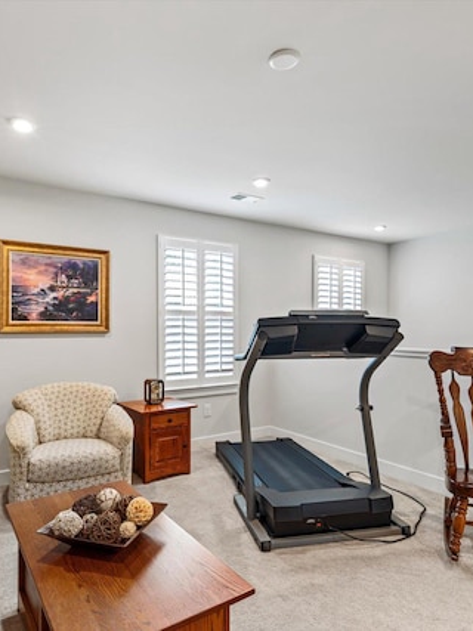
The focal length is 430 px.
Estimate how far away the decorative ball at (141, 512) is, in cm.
172.3
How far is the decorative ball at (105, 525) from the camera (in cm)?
163.5
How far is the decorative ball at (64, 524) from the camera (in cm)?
165.0
